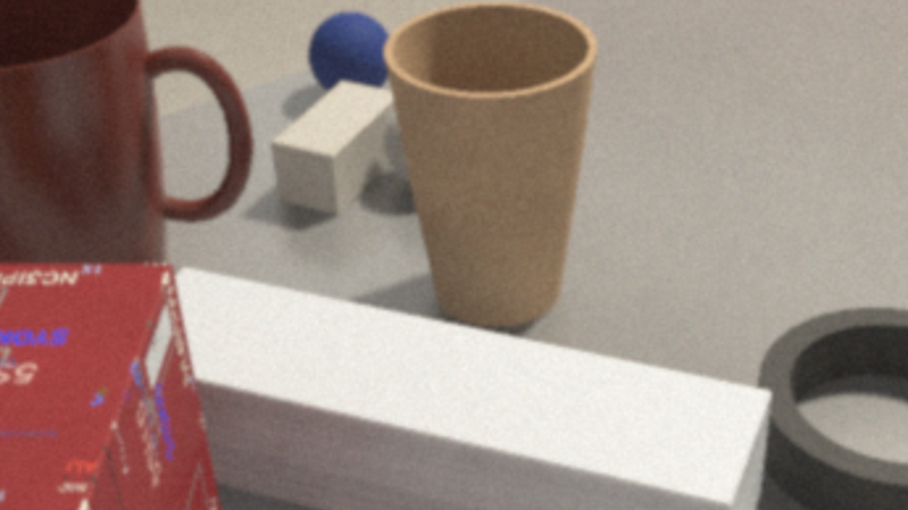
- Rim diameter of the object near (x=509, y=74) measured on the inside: 7.2 cm
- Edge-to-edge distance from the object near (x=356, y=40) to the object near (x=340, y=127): 2.3 cm
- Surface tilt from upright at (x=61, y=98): 1 degree
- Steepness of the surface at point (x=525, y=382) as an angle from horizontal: 0 degrees
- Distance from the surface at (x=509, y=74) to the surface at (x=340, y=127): 10.4 cm
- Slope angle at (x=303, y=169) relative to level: 90 degrees
